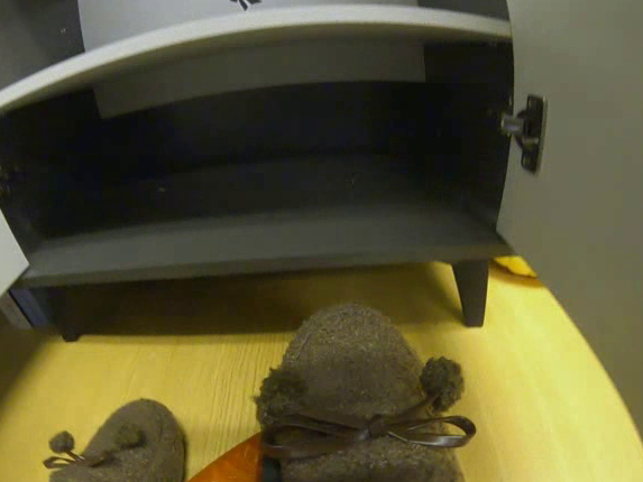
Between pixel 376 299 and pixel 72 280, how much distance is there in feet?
1.059

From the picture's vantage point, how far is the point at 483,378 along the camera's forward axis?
294 mm

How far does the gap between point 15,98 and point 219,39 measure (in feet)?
0.587

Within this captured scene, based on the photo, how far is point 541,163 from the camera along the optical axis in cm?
21.6

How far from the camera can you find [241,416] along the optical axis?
268 mm

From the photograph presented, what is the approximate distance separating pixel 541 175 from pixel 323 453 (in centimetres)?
23.9

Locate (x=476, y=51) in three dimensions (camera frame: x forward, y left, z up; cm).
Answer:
(28.6, -15.7, 21.8)

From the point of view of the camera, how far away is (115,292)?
0.431m

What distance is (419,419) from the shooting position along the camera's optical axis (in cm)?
10.8

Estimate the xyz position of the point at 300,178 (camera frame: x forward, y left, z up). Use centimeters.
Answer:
(43.4, 2.5, 8.7)

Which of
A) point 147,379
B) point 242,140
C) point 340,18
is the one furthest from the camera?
point 242,140

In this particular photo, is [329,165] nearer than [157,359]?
No

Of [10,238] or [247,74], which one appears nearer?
[10,238]

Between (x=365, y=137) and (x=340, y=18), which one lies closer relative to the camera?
(x=340, y=18)

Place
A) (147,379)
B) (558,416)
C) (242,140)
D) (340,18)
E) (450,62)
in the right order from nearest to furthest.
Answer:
1. (340,18)
2. (558,416)
3. (147,379)
4. (450,62)
5. (242,140)

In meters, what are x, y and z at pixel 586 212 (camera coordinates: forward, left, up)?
(0.175, -0.162, 0.025)

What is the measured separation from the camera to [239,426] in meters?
0.258

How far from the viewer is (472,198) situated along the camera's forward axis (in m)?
0.342

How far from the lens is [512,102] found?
238mm

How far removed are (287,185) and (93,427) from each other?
36.2 centimetres

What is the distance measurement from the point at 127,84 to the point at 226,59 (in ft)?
0.541

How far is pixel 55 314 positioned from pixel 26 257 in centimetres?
9.2

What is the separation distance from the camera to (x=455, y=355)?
0.322 metres
